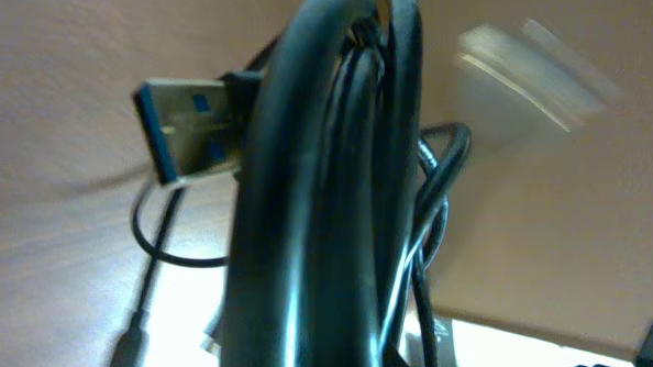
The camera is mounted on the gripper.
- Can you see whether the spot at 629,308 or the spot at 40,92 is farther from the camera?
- The spot at 629,308
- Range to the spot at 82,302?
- Roughly 28 centimetres
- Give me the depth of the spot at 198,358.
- Roughly 36 centimetres
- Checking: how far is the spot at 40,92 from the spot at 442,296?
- Roughly 88 centimetres
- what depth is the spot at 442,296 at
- Roughly 90 centimetres
